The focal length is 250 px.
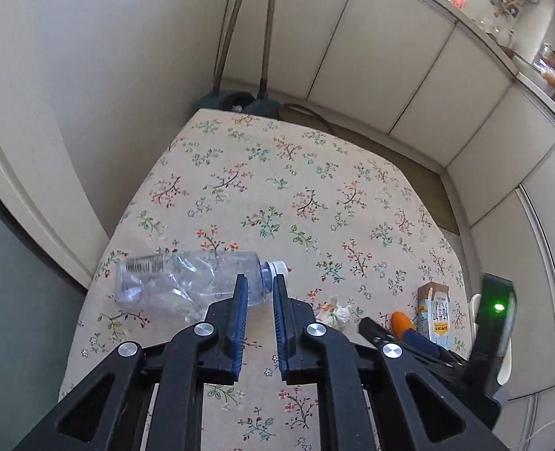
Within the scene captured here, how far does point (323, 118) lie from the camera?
100.3 centimetres

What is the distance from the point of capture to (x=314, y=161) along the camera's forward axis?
0.412m

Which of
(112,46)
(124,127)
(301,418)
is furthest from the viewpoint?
(124,127)

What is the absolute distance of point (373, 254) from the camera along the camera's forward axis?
1.177 ft

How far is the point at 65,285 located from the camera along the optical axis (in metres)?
0.203

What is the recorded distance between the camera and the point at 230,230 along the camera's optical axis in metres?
0.310

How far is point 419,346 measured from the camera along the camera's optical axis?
0.738 feet

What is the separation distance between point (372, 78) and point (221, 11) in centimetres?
60.9

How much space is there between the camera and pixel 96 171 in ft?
1.149

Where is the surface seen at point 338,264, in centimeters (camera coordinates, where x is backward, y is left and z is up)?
(-33.2, -8.5, -5.4)

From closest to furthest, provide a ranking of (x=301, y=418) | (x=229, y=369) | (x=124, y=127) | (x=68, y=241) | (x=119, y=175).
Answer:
(x=229, y=369), (x=68, y=241), (x=301, y=418), (x=124, y=127), (x=119, y=175)

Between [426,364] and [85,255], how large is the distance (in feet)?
1.141

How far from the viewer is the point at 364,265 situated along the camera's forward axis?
1.128 ft

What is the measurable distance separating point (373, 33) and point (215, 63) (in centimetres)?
59.7

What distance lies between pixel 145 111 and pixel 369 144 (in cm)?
92.9

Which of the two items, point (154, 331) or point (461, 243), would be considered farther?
point (461, 243)

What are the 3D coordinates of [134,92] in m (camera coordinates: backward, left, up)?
(-0.387, 0.287, 0.271)

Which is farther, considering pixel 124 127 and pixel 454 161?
pixel 454 161

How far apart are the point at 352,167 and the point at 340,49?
1.991 ft

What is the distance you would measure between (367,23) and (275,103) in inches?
18.71

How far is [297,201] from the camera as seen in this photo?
359mm

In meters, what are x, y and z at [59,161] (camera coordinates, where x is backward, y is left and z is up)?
(-0.143, 0.185, 0.054)

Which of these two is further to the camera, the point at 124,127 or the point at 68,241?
the point at 124,127
